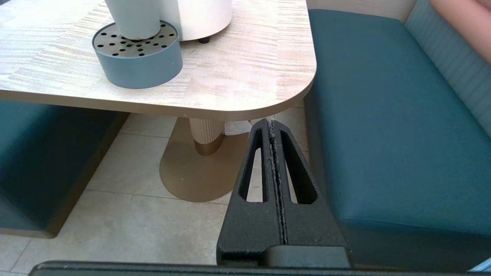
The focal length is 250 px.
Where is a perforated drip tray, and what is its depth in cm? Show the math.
Position in the image: (140, 62)
Edges: (98, 56), (180, 53)
Apparent span = √((180 - 98)² + (56 - 53)²) = 82 px
Physical span ≈ 10.9 cm
Distance = focal length × physical span / apparent span = 250 × 10.9 / 82 = 33.2 cm
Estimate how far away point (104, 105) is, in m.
0.34
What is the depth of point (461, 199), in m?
0.58
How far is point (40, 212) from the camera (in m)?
0.80
